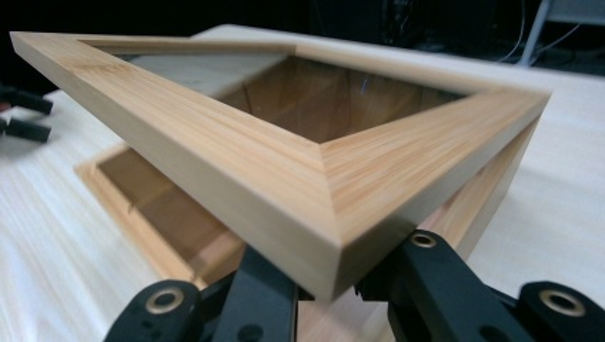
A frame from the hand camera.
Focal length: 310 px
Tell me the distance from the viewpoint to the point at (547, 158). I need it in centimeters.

Somewhere near 27.1 cm.

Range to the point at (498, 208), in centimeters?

Approximately 23.8 cm.

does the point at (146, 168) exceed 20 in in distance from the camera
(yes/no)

No.

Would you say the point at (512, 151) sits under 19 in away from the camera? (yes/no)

Yes.

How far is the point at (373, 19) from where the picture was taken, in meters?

I'd estimate 1.673 m.

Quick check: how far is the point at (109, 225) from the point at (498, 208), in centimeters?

Roughly 32.8 cm in a straight line.

